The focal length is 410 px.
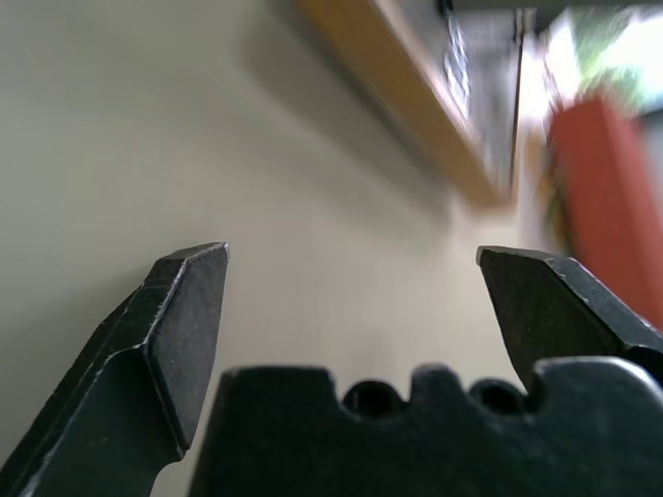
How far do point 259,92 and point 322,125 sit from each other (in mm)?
29

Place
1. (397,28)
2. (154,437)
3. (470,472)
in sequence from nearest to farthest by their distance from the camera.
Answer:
(470,472), (154,437), (397,28)

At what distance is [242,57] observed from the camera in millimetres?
124

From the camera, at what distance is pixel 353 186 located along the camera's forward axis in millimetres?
157

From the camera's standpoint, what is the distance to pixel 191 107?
0.109 m

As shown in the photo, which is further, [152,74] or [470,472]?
[152,74]

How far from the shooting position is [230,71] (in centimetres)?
12.0

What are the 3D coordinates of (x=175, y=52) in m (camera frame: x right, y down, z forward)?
(-0.040, -0.052, 0.108)

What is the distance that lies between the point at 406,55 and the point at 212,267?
0.088 m

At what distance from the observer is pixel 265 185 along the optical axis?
0.405ft

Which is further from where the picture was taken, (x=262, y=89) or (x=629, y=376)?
(x=262, y=89)

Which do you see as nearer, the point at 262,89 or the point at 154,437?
the point at 154,437

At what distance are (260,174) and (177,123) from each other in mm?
28

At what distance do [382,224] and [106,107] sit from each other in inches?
4.27

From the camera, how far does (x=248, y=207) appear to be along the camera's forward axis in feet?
0.383

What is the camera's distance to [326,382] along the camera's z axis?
5.4 cm

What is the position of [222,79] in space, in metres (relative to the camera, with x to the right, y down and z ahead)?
(-0.030, -0.049, 0.117)

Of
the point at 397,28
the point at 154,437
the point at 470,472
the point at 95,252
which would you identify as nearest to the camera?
the point at 470,472

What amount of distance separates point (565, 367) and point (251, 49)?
121mm

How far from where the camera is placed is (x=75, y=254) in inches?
3.29

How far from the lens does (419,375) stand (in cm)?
5.8

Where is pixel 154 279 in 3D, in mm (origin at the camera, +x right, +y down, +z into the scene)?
(-31, 5, 73)

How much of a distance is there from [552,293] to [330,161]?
0.311ft
